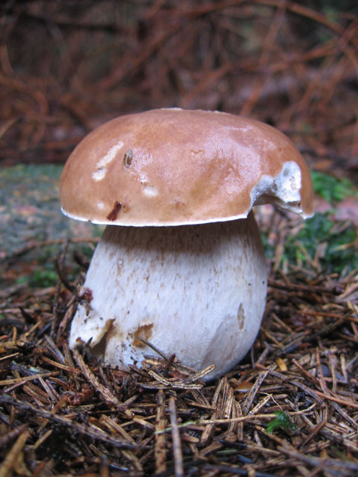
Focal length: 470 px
real length of the brown mushroom cap at (183, 171)?
Answer: 9.3 cm
Let me check the distance from the mushroom at (179, 232) to the brown mushroom cap at (183, 171).
Answer: 3.8 cm
Which is the more faraway one, the brown mushroom cap at (183, 171) or the white mushroom stem at (175, 294)?
Answer: the white mushroom stem
Judging by the image, how wide do you think the mushroom at (179, 232) is?
Answer: 11.0 cm
the white mushroom stem at (175, 294) how wide
Answer: 8.3 cm
